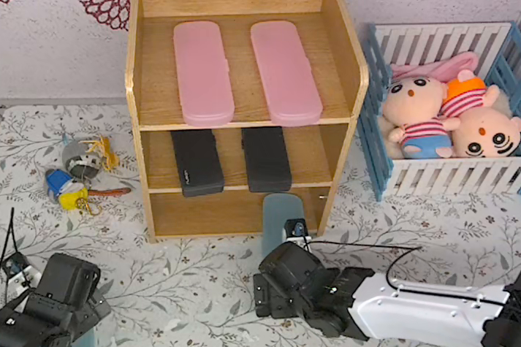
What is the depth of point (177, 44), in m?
0.85
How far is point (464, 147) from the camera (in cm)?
102.4
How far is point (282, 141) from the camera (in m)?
0.92
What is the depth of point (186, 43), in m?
0.86
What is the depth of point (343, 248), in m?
1.01
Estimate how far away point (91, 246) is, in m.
1.01
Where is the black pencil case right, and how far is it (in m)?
(269, 142), 0.925 m
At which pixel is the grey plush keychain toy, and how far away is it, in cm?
(81, 165), 105.2 cm
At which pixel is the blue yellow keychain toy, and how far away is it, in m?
(72, 195), 1.034 m
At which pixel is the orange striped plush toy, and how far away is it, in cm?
(480, 126), 100.7 cm
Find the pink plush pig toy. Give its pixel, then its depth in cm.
(413, 98), 103.0 cm
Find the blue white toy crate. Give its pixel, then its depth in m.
(509, 62), 1.154 m
